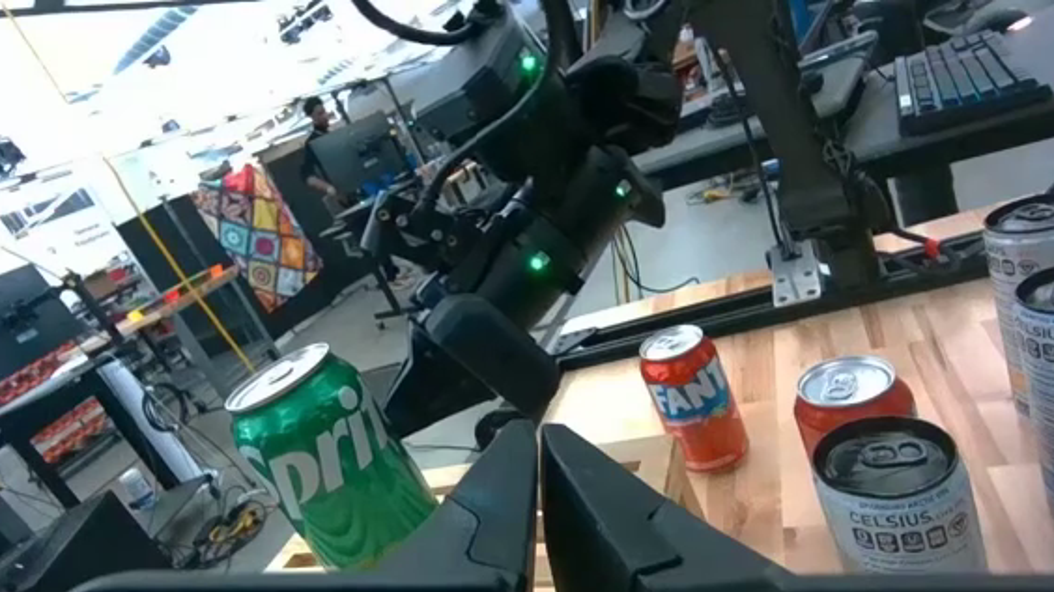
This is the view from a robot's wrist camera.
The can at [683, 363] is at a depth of 490 millimetres.
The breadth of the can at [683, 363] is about 61 millimetres.
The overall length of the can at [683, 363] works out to 128 millimetres.
